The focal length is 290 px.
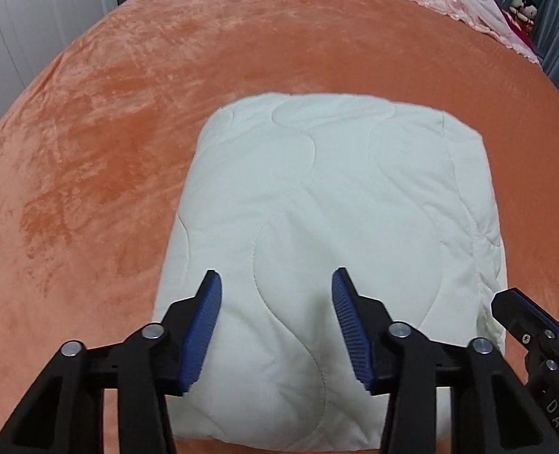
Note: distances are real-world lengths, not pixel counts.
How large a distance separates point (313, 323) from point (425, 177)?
120 millimetres

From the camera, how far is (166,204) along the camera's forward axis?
28.7 cm

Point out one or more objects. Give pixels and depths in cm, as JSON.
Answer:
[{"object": "cream quilted jacket", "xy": [336, 252], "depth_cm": 15.0}, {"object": "orange bed", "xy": [96, 158], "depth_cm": 30.0}]

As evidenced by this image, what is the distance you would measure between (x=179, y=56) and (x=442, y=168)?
1.488 ft

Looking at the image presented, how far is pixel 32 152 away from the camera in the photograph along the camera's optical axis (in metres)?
0.29

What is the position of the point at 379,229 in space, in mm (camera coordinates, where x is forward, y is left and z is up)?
(157, -56, -2)

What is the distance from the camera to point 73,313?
214 millimetres

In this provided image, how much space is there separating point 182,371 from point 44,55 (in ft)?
4.80

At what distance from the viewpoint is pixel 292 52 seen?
459mm

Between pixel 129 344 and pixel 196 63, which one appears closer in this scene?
pixel 129 344

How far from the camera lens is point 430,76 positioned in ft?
1.60

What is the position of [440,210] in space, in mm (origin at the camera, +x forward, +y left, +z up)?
(168, -104, 9)

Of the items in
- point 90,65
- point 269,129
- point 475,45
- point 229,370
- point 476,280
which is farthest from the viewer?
point 475,45

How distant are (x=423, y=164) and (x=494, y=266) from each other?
94 mm

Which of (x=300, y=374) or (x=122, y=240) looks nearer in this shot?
(x=300, y=374)

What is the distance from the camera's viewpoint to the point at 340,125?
0.20m

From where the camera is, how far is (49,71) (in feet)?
1.23

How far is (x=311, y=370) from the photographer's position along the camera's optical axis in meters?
0.13
